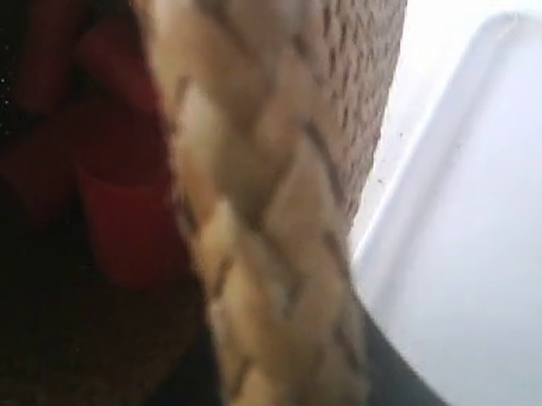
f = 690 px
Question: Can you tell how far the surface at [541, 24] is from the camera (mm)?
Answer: 434 millimeters

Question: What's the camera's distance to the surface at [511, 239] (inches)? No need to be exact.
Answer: 15 inches

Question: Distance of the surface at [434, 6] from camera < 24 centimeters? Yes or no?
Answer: no

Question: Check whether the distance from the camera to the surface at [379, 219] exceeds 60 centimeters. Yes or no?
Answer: no

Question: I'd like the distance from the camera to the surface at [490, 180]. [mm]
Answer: 402 millimeters

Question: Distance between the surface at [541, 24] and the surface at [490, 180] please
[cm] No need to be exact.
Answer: 11 centimeters

